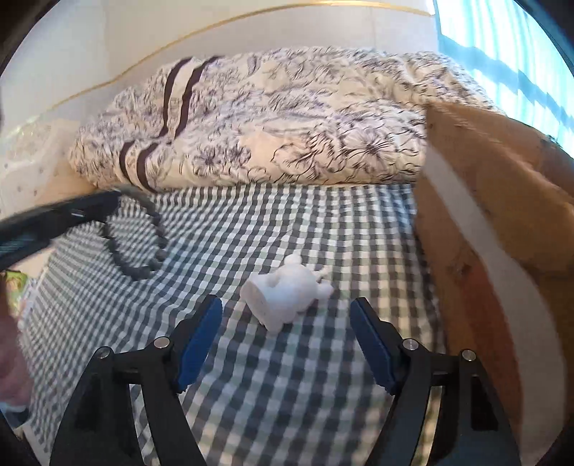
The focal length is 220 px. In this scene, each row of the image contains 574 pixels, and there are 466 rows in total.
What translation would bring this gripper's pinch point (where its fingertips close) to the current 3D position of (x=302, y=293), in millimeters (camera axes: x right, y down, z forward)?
(12, 6, 45)

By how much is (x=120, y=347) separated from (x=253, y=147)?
13.69 inches

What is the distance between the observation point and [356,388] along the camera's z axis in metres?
0.130

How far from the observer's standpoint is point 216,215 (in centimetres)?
32.7

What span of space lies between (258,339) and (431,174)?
0.205 meters

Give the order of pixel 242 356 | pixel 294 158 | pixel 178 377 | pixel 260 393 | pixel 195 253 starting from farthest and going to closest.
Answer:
1. pixel 294 158
2. pixel 195 253
3. pixel 242 356
4. pixel 260 393
5. pixel 178 377

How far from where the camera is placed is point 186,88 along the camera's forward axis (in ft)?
1.768

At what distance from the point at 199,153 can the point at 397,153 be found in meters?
0.343

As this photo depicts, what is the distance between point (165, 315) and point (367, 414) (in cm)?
20.8

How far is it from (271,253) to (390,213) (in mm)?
161

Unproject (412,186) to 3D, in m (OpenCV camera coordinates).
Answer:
(0.185, -0.079, 0.282)

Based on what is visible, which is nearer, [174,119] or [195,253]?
[195,253]

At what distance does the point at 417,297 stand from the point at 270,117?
15.76 inches

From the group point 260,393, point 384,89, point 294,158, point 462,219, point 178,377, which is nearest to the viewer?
point 178,377

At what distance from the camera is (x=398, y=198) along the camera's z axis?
0.281 metres

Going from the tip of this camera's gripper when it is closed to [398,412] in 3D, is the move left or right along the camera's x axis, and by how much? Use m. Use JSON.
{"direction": "right", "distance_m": 0.029}

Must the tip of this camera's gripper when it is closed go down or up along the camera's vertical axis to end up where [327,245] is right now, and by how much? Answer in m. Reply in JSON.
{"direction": "up", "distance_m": 0.031}

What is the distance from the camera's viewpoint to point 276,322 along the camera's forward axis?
169 mm

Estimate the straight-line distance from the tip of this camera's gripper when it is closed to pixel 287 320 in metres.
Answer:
0.052

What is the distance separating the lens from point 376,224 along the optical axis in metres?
0.256

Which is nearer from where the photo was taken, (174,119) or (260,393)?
(260,393)

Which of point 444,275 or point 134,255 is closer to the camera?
point 444,275

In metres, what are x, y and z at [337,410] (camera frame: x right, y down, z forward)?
(0.035, 0.120, 0.119)

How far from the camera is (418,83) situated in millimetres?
322

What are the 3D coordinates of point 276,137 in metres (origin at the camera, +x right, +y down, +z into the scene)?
(-0.018, -0.171, 0.338)

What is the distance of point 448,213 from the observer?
0.130 meters

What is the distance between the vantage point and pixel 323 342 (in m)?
0.166
